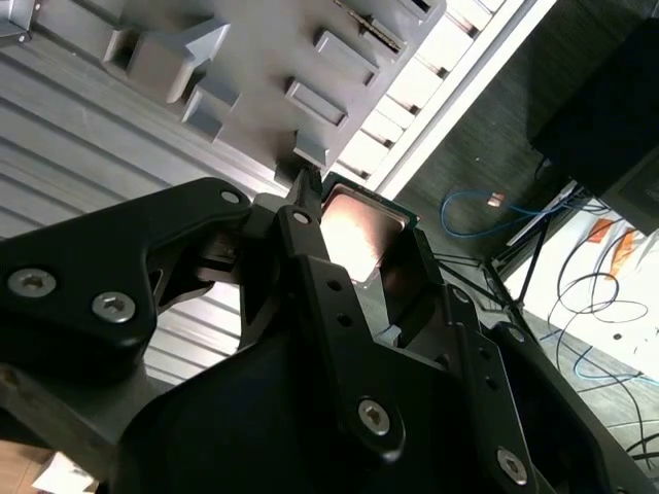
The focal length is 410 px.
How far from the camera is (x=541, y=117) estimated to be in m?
1.25

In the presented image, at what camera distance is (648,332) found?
1636 mm

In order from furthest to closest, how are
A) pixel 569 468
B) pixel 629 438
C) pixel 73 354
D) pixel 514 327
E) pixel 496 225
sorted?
1. pixel 629 438
2. pixel 496 225
3. pixel 514 327
4. pixel 569 468
5. pixel 73 354

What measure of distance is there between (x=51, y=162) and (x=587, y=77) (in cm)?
136.6

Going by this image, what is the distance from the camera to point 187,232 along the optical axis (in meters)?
0.09

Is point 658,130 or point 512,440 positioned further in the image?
point 658,130

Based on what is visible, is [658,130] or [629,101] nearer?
[658,130]

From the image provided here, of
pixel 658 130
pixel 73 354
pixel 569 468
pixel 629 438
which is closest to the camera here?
pixel 73 354

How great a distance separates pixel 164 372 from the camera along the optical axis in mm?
578

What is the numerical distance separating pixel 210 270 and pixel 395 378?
0.06m

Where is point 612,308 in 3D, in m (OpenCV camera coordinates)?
(1.081, 0.246, 1.537)

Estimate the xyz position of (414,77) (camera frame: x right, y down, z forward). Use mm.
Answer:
(78, -150, 367)

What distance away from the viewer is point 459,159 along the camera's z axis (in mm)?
1322

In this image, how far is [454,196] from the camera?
4.594ft

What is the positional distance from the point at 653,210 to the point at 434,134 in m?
0.92

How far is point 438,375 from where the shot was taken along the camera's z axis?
89 millimetres

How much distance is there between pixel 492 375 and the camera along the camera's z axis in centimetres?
8.9

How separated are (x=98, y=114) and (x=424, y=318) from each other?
1.250 feet

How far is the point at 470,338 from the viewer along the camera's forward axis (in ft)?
0.32

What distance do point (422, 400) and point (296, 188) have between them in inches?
3.42

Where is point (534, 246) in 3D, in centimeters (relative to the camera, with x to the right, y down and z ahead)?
(66.9, 0.9, 131.5)

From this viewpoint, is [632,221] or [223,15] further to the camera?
[632,221]

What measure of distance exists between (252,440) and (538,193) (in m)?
1.55
